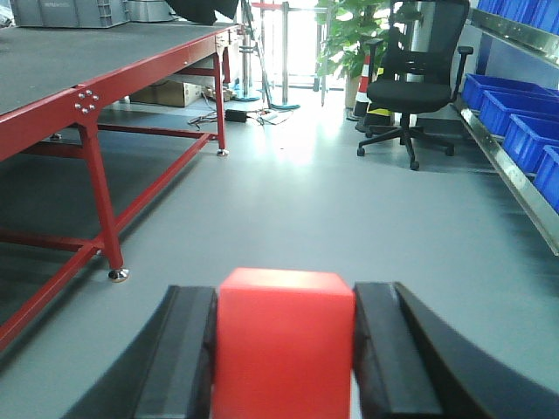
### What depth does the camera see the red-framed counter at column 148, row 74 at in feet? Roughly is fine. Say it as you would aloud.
Six feet

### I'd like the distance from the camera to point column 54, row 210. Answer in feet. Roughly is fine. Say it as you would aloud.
Seven feet

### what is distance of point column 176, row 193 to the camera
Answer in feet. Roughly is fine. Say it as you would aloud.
Eight feet

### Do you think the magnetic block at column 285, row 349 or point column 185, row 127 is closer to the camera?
The magnetic block at column 285, row 349

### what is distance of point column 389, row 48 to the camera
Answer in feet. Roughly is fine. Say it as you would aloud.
Nine feet

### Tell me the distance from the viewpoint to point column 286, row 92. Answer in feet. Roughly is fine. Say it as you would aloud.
Twelve feet

